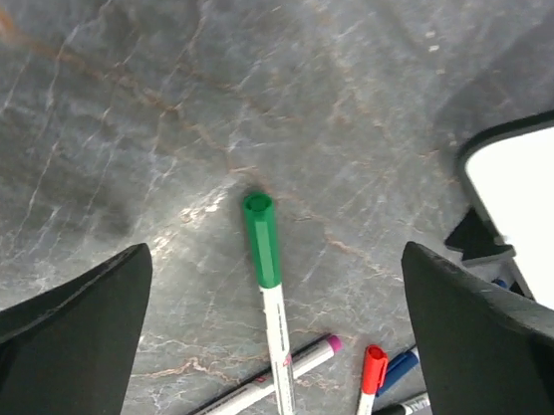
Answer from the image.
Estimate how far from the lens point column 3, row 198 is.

129 mm.

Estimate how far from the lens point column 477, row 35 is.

202 mm.

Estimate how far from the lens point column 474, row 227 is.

270 mm.

